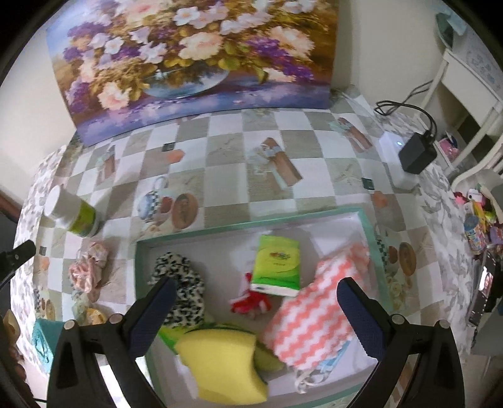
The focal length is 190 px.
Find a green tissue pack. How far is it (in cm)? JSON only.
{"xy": [276, 275], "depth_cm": 17.9}
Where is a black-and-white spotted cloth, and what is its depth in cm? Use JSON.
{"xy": [187, 312], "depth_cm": 16.6}
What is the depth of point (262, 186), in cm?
26.4
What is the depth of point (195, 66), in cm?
24.9
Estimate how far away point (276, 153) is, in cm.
28.4
